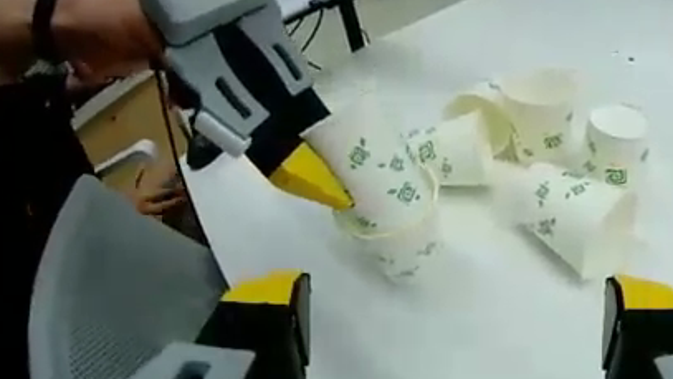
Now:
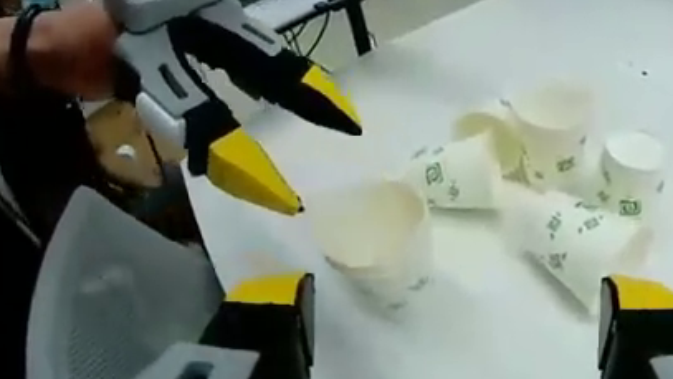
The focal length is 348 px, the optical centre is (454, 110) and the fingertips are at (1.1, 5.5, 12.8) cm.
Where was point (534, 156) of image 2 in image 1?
[523, 134]
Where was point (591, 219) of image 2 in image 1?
[577, 185]
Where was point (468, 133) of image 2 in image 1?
[459, 112]
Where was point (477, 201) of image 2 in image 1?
[469, 178]
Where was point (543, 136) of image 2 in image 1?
[530, 113]
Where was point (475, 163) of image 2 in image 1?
[466, 142]
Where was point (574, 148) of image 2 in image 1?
[561, 124]
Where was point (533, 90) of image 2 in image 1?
[522, 75]
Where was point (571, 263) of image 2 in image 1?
[560, 231]
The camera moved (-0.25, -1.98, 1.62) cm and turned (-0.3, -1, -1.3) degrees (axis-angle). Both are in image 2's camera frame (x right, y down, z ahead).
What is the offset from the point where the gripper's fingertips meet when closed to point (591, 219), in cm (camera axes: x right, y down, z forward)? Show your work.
Match in image 1: (577, 185)
Lens distortion: too large to triangulate
Depth ≈ 22.1 cm
Right of the camera ≈ 9.5 cm
Down from the camera ≈ 7.6 cm
From the fingertips = (right, down, depth) − fingertips = (9.5, 7.6, 22.1) − (1.1, 5.5, 12.8) = (8.4, 2.1, 9.3) cm
Is that point where the fingertips would close? no
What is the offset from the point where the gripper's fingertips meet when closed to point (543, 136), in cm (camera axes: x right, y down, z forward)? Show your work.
Match in image 1: (530, 113)
Lens distortion: small
Without the rotation = (530, 113) rotated by (0.3, 1, 1.3) degrees = (536, 113)
Parallax in y = 113 − 136 = -23 px
Pixels from centre = 113 − 110 = 3 px
Depth = (focal length × move down − pixels from centre × move ahead) ÷ parallax = (348 × (-1.98) − 3 × 1.62) ÷ (-23) = (-689.04 − 4.86) ÷ (-23) = -693.9 ÷ (-23) = 30.2 cm
Right of the camera ≈ 7.9 cm
Down from the camera ≈ 2.4 cm
From the fingertips = (right, down, depth) − fingertips = (7.9, 2.4, 30.2) − (1.1, 5.5, 12.8) = (6.8, -3.1, 17.4) cm
Is that point where the fingertips would close? no
